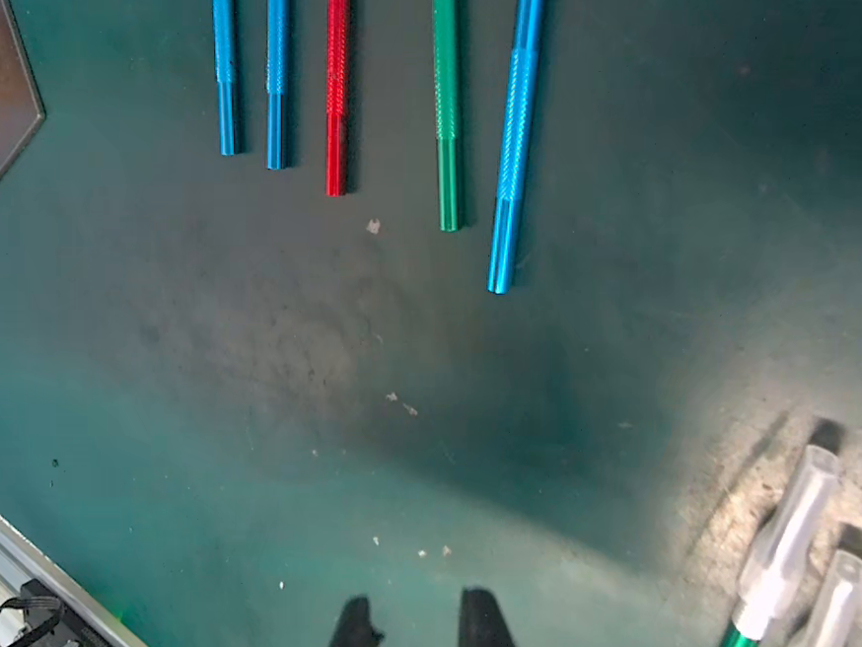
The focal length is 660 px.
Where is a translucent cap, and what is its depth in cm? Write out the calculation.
Pixel: (774, 562)
Endpoints: (748, 638), (820, 447)
Size in pixels = √((820 − 748)² + (638 − 447)²) = 204 px
True size ≈ 5.1 cm
Distance = focal length × true size ÷ size in pixels = 660 × 5.1 ÷ 204 = 16.5 cm
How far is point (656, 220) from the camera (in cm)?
17.2
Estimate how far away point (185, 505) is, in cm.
33.0
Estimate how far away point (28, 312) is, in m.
0.408
